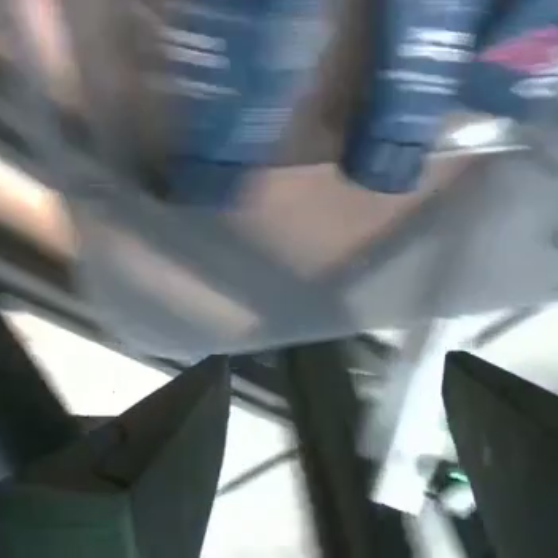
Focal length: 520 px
The gripper tips — how far from the dark navy tube near (428, 16)? No need to be exact. Answer: 9 centimeters
